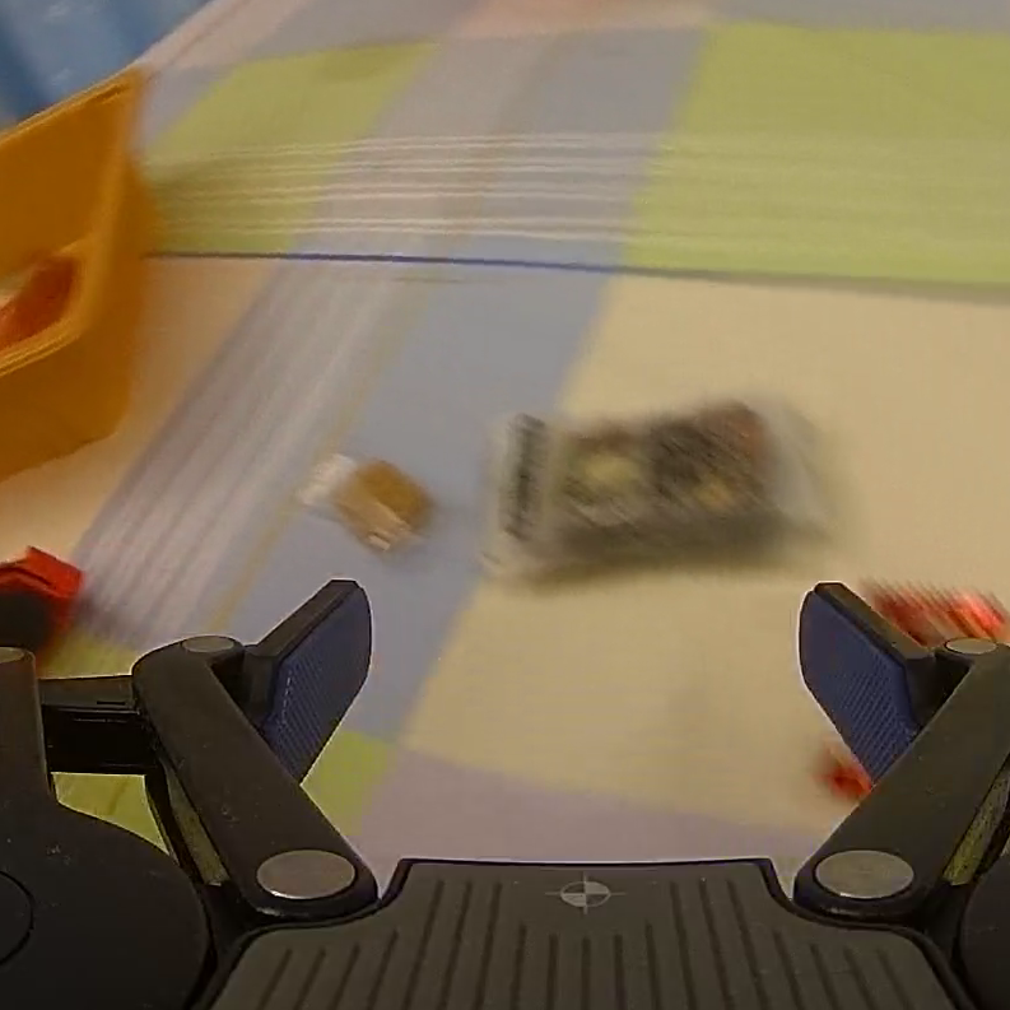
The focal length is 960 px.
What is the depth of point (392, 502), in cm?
26.2
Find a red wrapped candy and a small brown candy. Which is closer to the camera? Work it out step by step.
Red wrapped candy: pixel (938, 613), depth ~ 20.0 cm
Small brown candy: pixel (377, 498), depth ~ 26.3 cm
Compare the depths: 20.0 < 26.3
Closer: red wrapped candy
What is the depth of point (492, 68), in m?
0.45
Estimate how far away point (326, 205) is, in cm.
39.8
